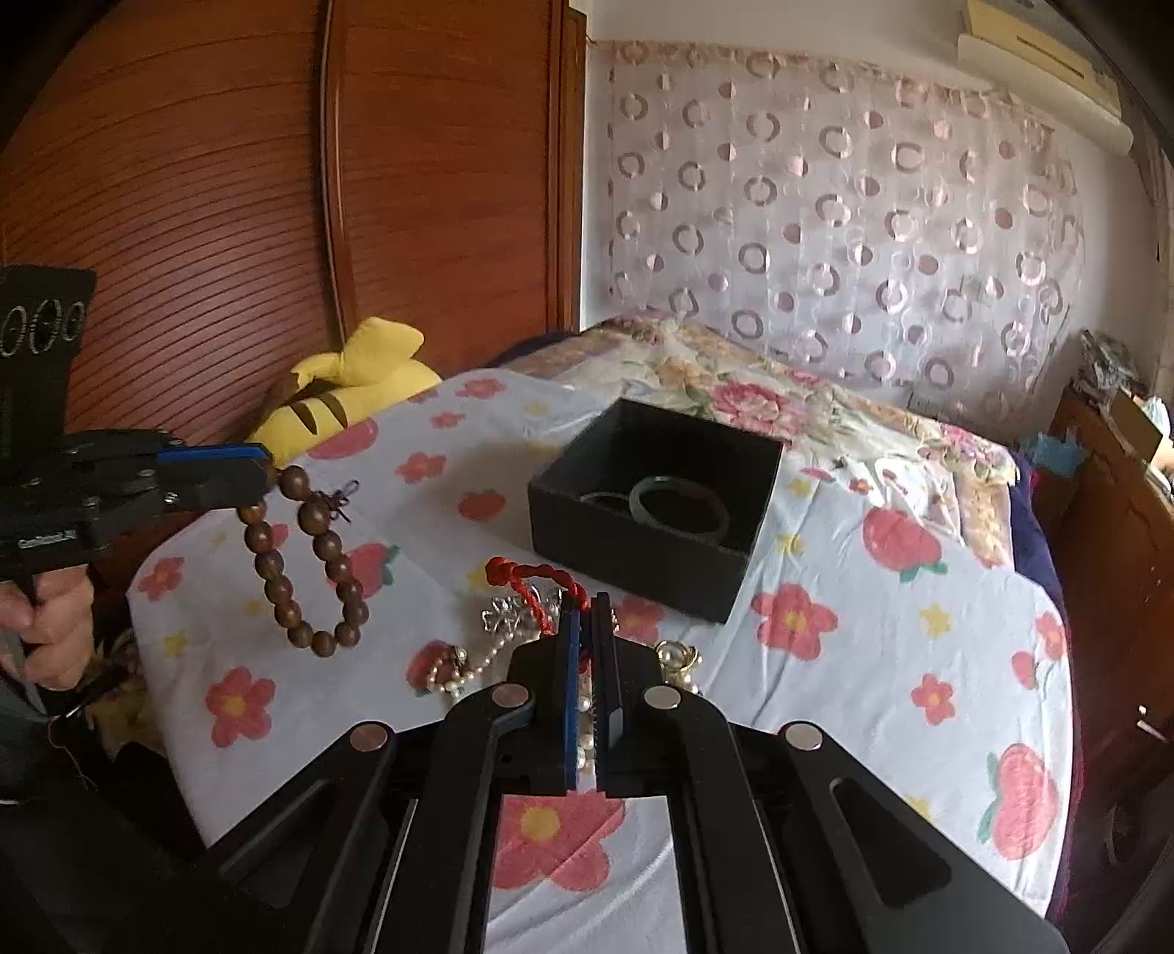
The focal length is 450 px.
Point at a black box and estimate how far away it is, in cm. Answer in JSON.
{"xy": [633, 442], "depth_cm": 34.1}
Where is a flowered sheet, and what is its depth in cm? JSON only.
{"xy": [866, 624], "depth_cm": 23.4}
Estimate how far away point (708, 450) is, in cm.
31.6
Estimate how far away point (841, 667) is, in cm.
21.2
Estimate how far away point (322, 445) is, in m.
0.390
